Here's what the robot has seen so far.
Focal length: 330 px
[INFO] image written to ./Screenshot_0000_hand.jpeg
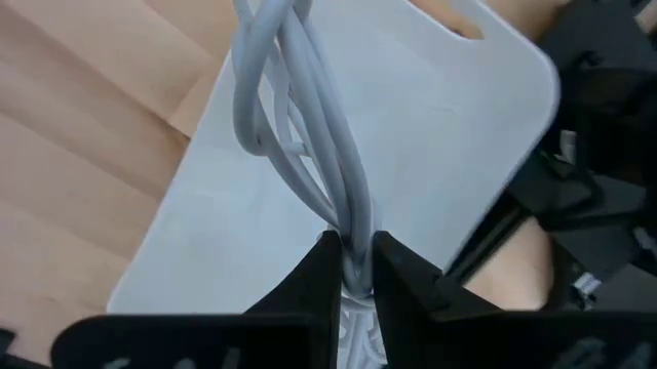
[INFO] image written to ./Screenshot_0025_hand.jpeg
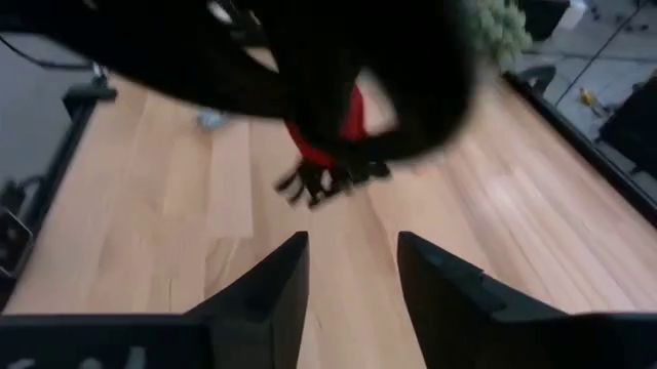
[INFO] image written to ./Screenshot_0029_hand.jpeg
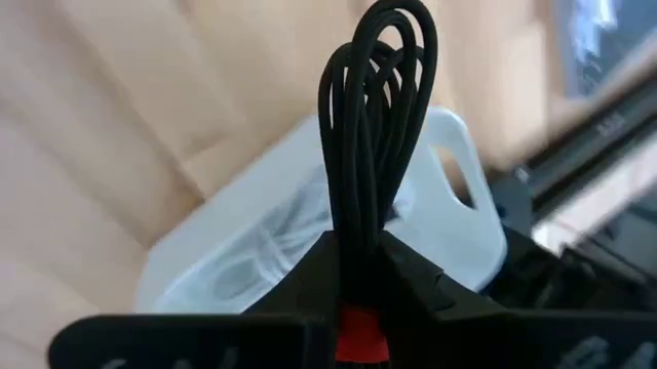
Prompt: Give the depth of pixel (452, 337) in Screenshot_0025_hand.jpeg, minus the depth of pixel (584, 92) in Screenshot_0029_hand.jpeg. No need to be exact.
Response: -22 cm

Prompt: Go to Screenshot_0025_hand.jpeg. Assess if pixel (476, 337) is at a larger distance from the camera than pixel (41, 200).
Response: no

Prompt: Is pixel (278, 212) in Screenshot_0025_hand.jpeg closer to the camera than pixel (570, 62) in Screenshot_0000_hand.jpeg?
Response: no

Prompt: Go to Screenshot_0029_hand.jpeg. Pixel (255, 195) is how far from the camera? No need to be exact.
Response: 17 cm

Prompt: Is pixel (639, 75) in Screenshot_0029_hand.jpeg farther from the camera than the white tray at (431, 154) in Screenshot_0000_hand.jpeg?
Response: yes

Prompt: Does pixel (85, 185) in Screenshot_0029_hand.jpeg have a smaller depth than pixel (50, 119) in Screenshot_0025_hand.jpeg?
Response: yes

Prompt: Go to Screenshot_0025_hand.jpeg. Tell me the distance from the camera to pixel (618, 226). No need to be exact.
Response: 44 cm

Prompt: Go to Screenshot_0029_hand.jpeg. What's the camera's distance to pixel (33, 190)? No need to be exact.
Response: 16 cm

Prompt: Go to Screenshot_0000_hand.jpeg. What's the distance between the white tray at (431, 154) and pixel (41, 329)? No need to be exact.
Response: 28 cm

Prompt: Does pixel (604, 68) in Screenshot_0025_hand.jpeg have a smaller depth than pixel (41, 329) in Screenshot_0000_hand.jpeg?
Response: no

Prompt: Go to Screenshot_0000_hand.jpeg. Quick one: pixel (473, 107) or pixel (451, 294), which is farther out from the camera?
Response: pixel (473, 107)

